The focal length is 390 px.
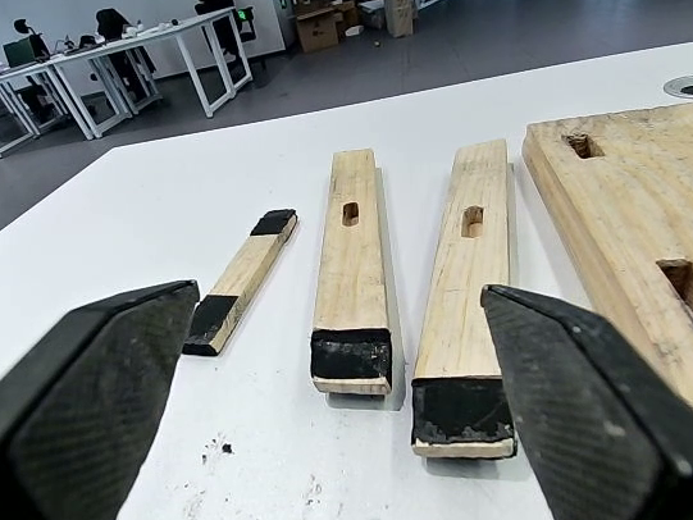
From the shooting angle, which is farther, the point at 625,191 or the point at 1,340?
the point at 1,340

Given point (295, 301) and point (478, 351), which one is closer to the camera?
point (478, 351)

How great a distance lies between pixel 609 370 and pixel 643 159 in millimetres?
224

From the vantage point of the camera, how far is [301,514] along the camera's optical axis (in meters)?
0.139

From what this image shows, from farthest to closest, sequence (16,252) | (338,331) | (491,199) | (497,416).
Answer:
1. (16,252)
2. (491,199)
3. (338,331)
4. (497,416)

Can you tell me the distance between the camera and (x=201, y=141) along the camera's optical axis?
518 millimetres

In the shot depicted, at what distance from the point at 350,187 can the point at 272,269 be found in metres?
0.080

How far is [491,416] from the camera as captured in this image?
0.127m

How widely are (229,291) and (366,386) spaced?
0.111 metres

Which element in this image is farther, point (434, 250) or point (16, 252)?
point (16, 252)

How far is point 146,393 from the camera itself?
75mm

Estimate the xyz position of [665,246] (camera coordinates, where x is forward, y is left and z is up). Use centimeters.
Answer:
(16.3, -13.4, 0.6)

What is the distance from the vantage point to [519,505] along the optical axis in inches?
5.01

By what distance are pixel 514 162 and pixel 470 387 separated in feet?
0.731

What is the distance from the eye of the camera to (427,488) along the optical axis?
13.7 cm

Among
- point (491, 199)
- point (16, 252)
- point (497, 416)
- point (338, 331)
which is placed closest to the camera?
point (497, 416)

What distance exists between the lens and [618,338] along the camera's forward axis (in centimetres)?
6.1

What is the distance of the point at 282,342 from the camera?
207 millimetres

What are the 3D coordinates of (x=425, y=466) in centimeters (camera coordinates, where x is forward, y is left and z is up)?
(14.2, -3.0, -7.8)

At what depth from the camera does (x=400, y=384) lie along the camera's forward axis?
171 mm

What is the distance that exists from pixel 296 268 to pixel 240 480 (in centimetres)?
13.3

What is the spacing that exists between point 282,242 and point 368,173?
8.3 centimetres

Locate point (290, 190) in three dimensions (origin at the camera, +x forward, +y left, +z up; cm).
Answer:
(35.3, 5.1, 6.3)
